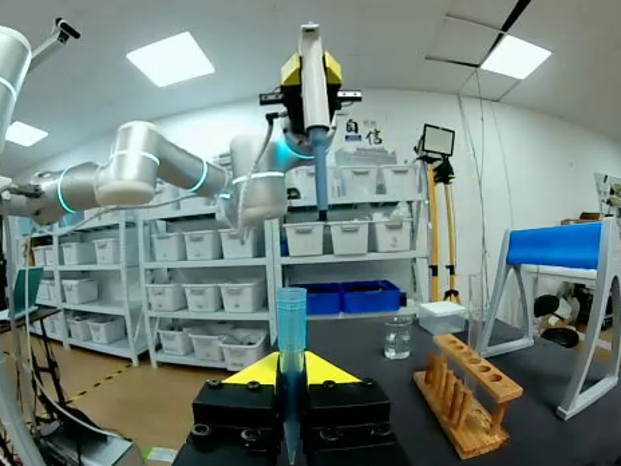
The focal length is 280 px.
Prompt: Is the surface at [487, 200] set back farther from the camera than the surface at [351, 228]?
Response: yes

Prompt: Is the surface at [84, 158] set back farther from the camera than the surface at [275, 285]?
Response: yes

Prompt: Is the surface at [99, 446] set back farther from the camera than the surface at [404, 281]?
Response: no

Prompt: What distance separates the surface at [428, 89] from the camera? A rough figure will do. Spell it out.
Response: two hundred fifty-eight centimetres

Prompt: dist the surface at [99, 446] to the surface at [487, 200]? A rough figure will do. Spell it out.
Response: three hundred forty centimetres

Prompt: How far is the surface at [428, 89] located from the surface at [84, 158]? A rough figure will do. Spell it out.
Response: four hundred thirty-three centimetres

Prompt: Please determine how far apart the surface at [275, 285] and the surface at [404, 281] are. A rough figure will do. Spell it out.
Response: one hundred twenty-four centimetres

